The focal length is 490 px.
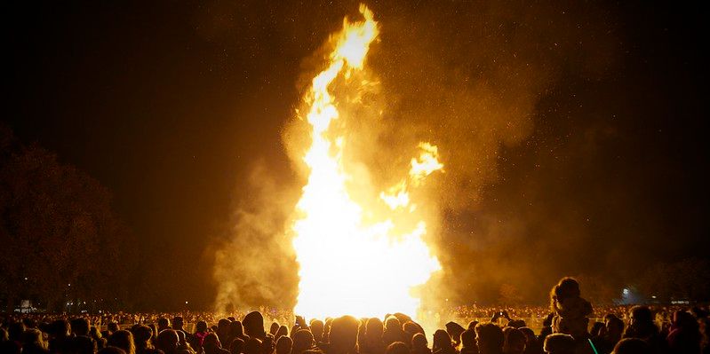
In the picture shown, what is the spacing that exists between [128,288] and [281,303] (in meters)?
15.9

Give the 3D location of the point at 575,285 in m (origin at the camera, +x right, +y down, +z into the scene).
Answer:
(2.68, 1.32, 5.94)

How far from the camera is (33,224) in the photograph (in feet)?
99.4

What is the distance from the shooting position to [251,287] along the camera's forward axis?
47.9 meters

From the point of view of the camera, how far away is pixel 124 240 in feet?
148

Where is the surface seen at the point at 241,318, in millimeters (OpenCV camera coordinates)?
(-7347, 9127, 31578)

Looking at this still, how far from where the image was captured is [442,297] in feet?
216

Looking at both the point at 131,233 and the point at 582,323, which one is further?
the point at 131,233

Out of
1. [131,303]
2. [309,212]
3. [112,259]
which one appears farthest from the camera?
[131,303]

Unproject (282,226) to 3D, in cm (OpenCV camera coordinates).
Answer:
(-639, 436, 4288)

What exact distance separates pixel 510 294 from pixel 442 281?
30.0 ft

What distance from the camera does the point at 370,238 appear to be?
1933cm

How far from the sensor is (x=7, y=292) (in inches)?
1204

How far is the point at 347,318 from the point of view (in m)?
5.36

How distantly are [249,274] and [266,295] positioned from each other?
8.50 ft

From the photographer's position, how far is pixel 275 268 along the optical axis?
156 ft

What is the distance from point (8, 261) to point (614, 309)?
43.1 meters

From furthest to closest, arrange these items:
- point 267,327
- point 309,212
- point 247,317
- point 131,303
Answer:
point 131,303
point 267,327
point 309,212
point 247,317

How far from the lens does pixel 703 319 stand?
17.6ft

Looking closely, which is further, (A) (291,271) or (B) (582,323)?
(A) (291,271)

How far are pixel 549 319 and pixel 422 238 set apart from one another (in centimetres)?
1197

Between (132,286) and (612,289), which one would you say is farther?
(612,289)

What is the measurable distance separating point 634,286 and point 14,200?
6844 cm
